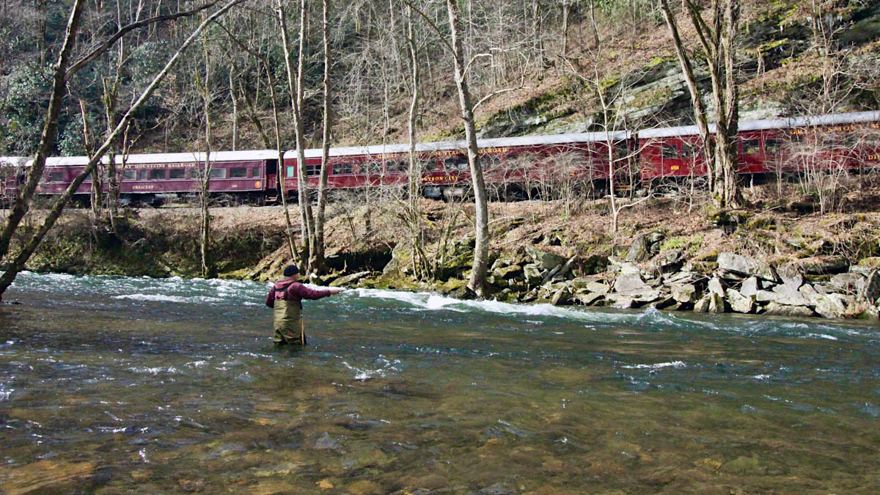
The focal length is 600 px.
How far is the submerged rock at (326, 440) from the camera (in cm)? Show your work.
Opposite edges: (314, 446), (339, 445)
Real size: about 15.4 cm
Apparent size = sqrt((339 - 314)^2 + (446 - 445)^2) = 25 px
Depth = focal length * real size / apparent size = 600 * 15.4 / 25 = 369.6 cm
